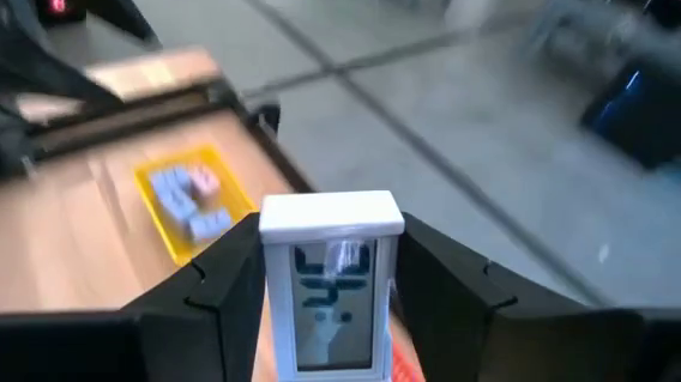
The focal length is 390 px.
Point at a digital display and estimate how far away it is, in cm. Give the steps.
Pixel: (333, 296)
Edge pixels: (294, 307), (373, 304)
Size in the image = √((373 − 294)² + (307 − 304)²) = 79 px
Real size ≈ 2.0 cm
Distance from the camera = focal length × real size / size in the image = 390 × 2.0 / 79 = 9.9 cm
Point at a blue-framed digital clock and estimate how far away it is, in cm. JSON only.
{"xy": [330, 232], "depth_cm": 9.1}
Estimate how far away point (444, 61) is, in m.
2.683
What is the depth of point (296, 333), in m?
0.101
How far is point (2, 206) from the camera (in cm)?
48.4
